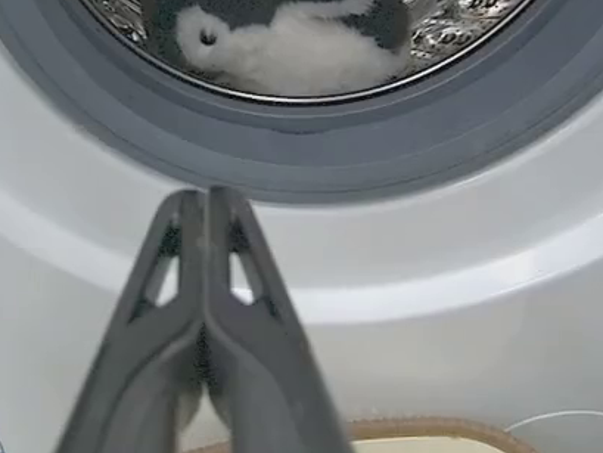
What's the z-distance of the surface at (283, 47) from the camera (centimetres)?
53.5 centimetres
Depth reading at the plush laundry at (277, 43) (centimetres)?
53.3 centimetres
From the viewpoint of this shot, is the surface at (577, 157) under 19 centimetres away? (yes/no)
No
